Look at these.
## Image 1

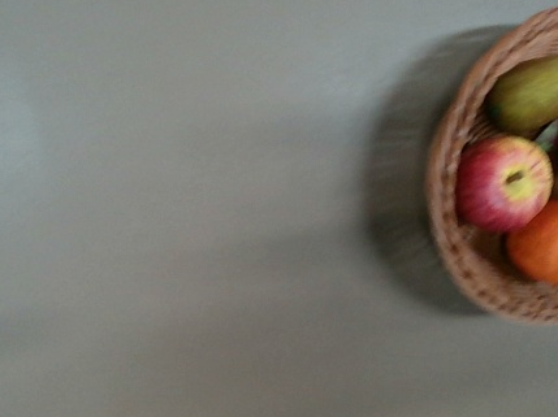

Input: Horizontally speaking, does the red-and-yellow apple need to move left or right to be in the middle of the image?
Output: left
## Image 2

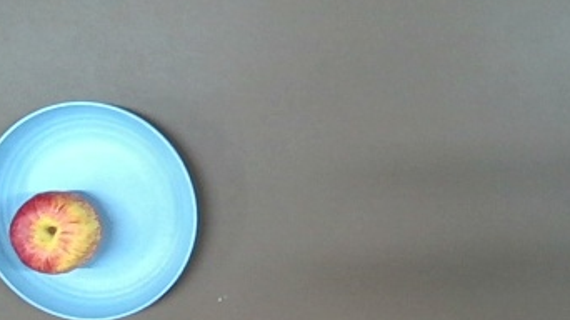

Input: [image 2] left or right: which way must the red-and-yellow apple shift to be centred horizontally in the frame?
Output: right
